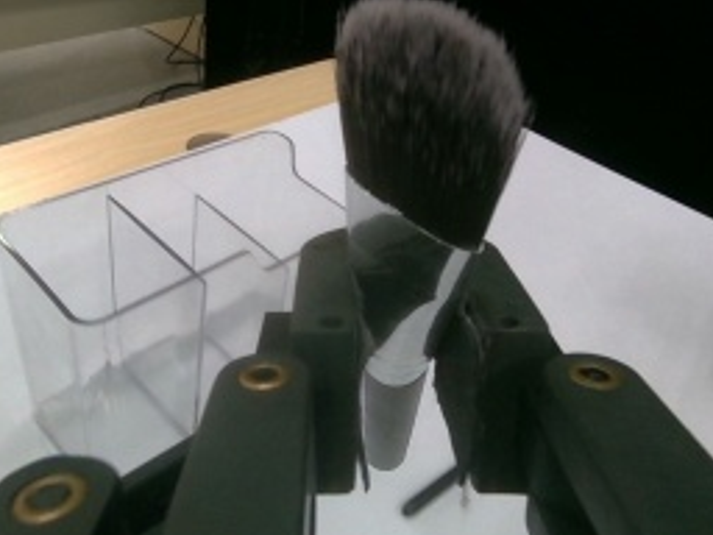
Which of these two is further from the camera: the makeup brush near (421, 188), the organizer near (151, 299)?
the organizer
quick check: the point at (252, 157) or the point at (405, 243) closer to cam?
the point at (405, 243)
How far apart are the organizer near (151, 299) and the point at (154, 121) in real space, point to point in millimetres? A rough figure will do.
351 mm
